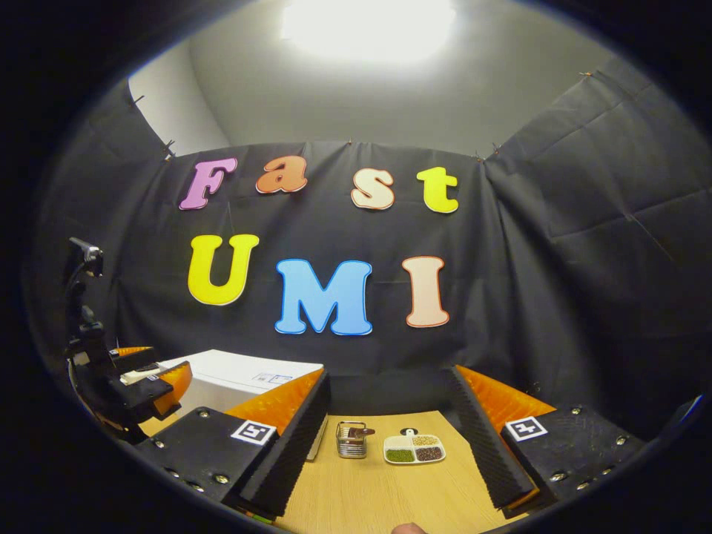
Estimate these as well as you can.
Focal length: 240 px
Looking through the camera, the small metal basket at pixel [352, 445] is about 41 cm away.
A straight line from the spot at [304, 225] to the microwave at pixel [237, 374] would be 64 cm long.
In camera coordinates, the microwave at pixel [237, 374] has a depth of 51 cm.
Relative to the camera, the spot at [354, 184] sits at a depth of 97 cm.
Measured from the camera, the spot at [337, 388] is 74 cm away.
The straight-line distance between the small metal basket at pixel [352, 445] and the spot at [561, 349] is 72 cm.
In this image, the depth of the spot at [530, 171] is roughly 71 cm.
